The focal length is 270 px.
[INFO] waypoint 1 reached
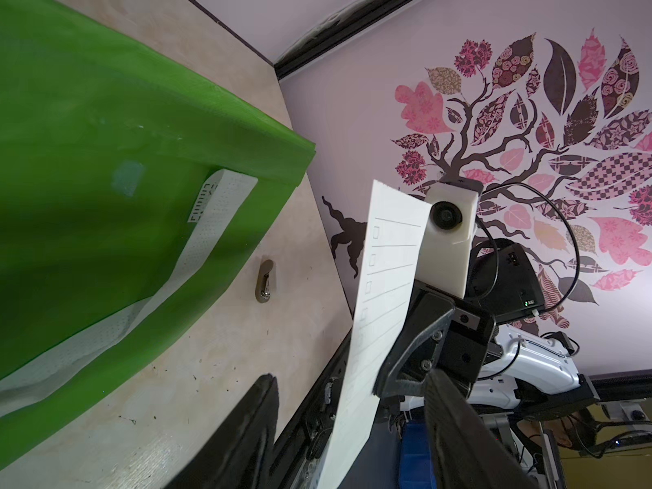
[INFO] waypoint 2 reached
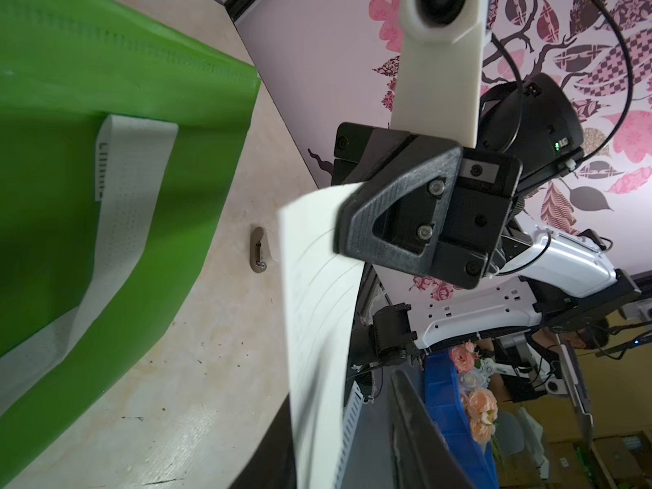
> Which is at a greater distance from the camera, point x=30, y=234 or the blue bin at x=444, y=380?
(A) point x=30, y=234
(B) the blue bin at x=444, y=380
(B)
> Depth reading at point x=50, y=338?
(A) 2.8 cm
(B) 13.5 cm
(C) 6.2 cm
(B)
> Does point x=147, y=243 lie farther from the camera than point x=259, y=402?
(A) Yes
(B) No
(B)
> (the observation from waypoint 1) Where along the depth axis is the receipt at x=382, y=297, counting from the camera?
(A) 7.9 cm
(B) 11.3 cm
(B)
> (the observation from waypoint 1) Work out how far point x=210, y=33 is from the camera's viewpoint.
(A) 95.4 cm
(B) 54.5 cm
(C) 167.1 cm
(B)
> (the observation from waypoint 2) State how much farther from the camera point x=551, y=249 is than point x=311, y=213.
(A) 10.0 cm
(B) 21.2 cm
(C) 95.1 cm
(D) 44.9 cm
(B)
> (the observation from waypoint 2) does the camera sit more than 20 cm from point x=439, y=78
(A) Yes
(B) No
(B)
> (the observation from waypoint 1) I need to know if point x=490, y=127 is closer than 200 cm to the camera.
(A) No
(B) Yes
(B)
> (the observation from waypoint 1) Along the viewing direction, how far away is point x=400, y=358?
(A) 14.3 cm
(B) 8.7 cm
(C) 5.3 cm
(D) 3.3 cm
(A)
